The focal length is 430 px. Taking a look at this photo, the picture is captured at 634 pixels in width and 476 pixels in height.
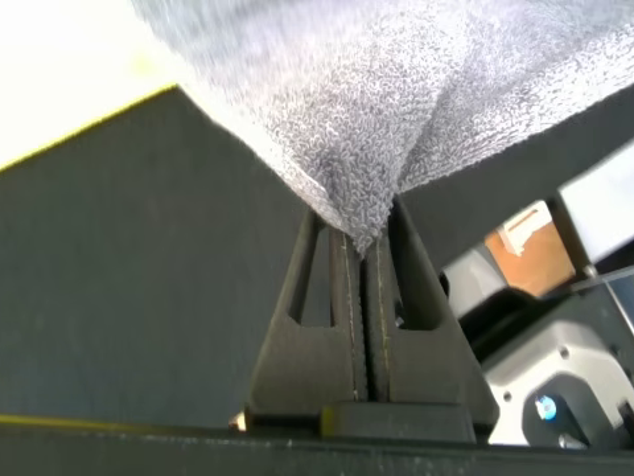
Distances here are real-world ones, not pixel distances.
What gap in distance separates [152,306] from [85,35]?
155mm

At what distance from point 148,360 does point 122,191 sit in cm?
10.3

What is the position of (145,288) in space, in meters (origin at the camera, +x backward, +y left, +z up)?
(-0.253, 0.103, -0.031)

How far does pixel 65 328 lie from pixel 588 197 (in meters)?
0.405

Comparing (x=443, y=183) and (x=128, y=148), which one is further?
(x=443, y=183)

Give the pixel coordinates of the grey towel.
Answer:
[353, 119]

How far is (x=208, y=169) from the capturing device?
0.836 feet

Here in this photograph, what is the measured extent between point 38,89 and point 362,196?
0.200m

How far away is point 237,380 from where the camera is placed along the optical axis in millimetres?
275

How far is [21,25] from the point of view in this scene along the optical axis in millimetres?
209

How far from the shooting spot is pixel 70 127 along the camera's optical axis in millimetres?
226

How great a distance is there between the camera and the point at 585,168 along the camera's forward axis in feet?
1.092

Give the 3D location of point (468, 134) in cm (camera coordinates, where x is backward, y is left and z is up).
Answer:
(-14.9, -5.3, 3.6)

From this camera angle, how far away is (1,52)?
0.684ft

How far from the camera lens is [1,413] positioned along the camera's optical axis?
0.780 feet

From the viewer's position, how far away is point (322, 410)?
75 millimetres

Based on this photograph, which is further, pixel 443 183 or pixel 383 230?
pixel 443 183

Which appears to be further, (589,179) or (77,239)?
(589,179)
